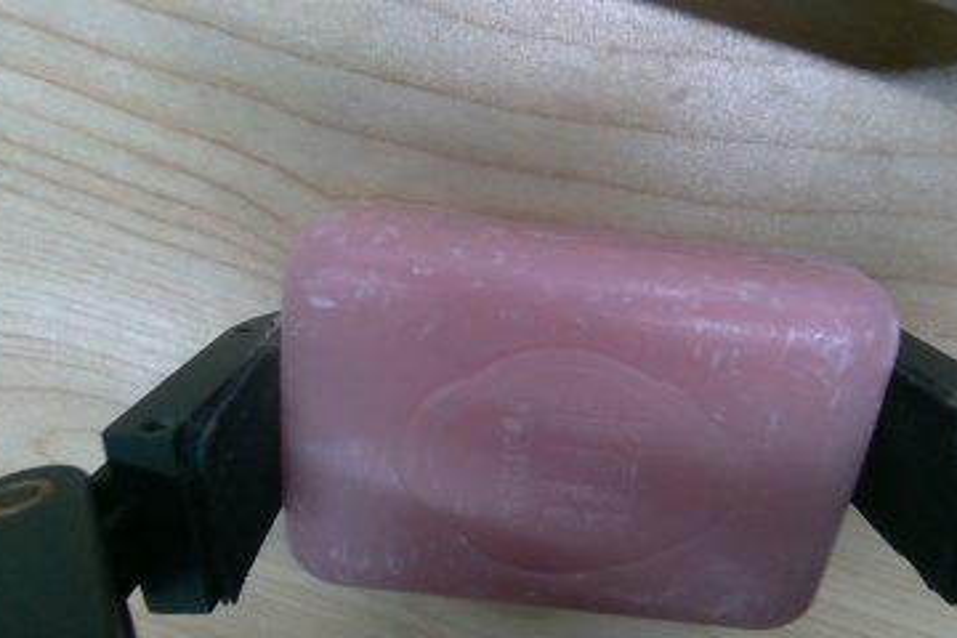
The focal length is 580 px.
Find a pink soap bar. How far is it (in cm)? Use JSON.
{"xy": [580, 397], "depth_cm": 6.6}
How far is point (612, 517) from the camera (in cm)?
7.0
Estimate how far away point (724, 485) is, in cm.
6.8
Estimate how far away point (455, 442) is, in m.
0.069
